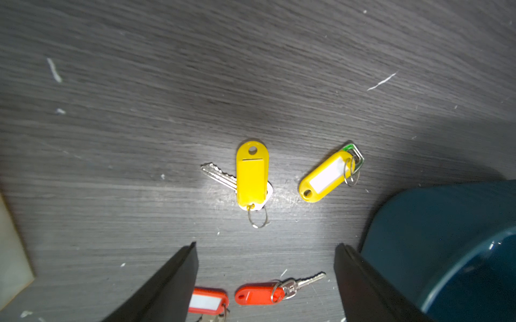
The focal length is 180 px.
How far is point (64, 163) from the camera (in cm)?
9.8
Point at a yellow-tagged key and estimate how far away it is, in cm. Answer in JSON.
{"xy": [326, 177], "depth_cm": 13.9}
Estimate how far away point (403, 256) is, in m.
0.134
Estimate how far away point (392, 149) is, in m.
0.151
